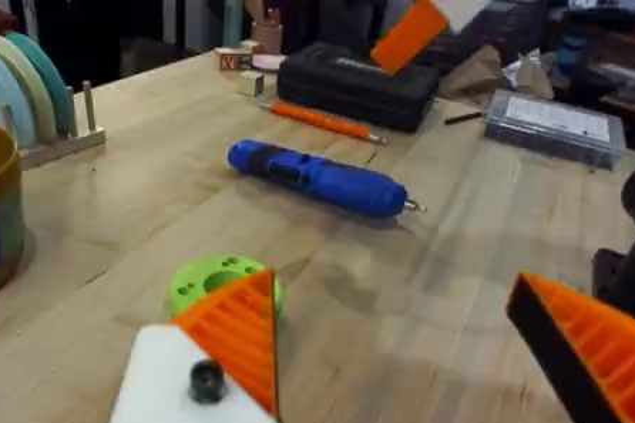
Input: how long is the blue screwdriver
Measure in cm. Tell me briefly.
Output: Around 22.5 centimetres long.
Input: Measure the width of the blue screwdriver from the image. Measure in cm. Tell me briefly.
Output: 4.4 centimetres, roughly.
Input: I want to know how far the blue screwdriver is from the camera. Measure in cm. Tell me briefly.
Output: Somewhere near 54.0 centimetres.
